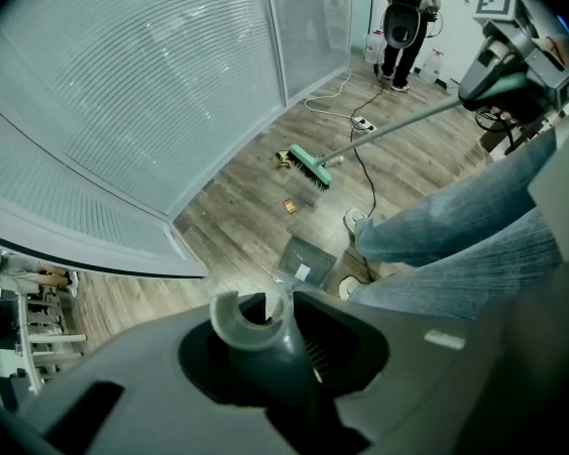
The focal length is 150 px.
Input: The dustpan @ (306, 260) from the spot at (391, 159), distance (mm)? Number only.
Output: 847
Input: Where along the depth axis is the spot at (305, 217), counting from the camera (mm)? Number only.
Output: 781
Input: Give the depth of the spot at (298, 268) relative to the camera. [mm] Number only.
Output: 708
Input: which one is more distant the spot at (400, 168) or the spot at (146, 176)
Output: spot at (400, 168)
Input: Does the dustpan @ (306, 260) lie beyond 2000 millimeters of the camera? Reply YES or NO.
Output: NO
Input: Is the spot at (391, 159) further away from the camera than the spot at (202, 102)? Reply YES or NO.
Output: YES
